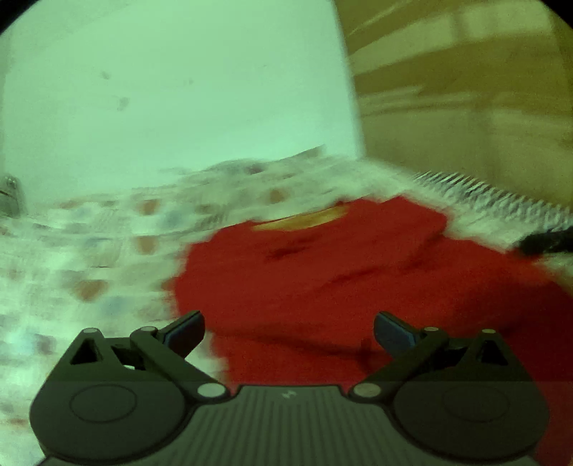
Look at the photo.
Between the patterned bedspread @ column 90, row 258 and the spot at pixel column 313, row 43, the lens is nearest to the patterned bedspread @ column 90, row 258.
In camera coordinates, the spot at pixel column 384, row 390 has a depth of 6 cm.
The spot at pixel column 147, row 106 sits 119 cm from the camera.
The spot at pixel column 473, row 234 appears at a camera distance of 35 cm.
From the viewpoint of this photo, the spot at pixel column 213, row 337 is 24 cm away.
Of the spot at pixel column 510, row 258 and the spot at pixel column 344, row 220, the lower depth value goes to the spot at pixel column 510, row 258.
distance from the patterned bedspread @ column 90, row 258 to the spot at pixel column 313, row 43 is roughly 170 cm
